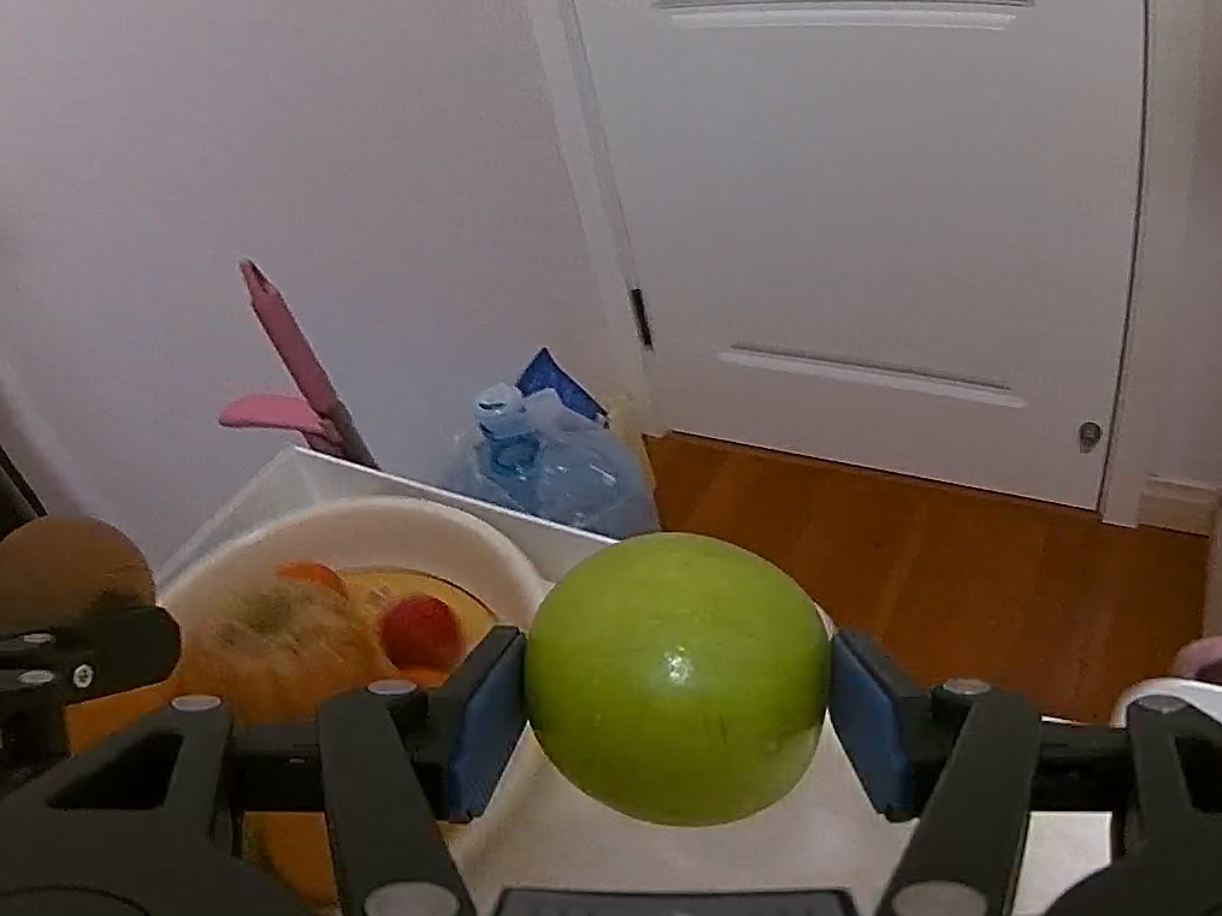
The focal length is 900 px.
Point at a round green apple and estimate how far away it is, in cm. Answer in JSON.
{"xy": [676, 662], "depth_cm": 11.4}
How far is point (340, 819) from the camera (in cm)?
6.8
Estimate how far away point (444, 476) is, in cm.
113.4
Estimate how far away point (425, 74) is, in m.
1.016
